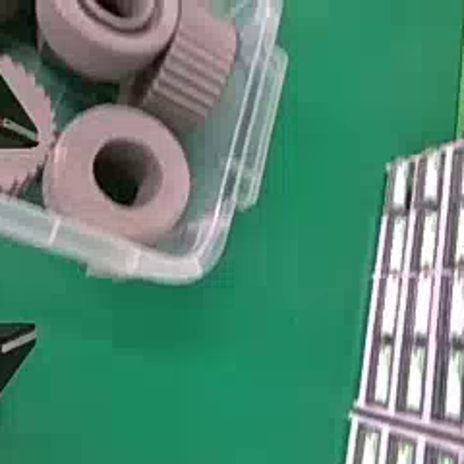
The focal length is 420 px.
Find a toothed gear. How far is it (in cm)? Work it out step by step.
Pixel: (174, 91)
Endpoints: (164, 53), (220, 91)
Size in the image = sqrt((220 - 164)**2 + (91 - 53)**2) = 68 px
Real size ~ 5.3 cm
Depth = focal length * real size / size in the image = 420 * 5.3 / 68 = 32.7 cm
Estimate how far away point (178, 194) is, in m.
0.302
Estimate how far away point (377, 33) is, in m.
0.628
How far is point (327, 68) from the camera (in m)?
0.565
